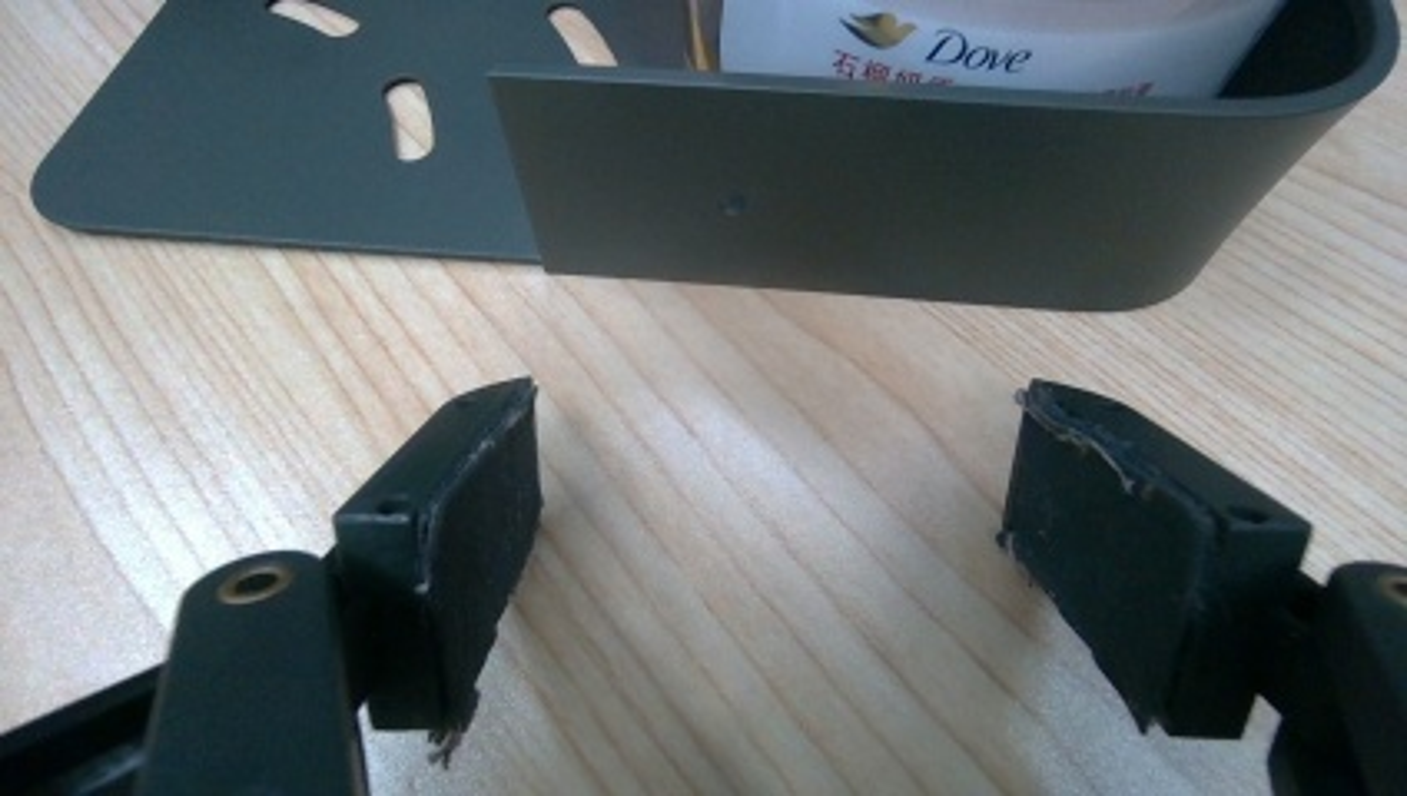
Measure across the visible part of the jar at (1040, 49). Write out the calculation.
Actual size ≈ 7.3 cm
Endpoints: (721, 49), (1249, 49)
Size in the image = 1249 - 721 = 528 px
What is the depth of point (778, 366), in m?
0.12
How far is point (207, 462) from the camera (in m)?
0.11
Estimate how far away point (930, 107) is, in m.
0.09
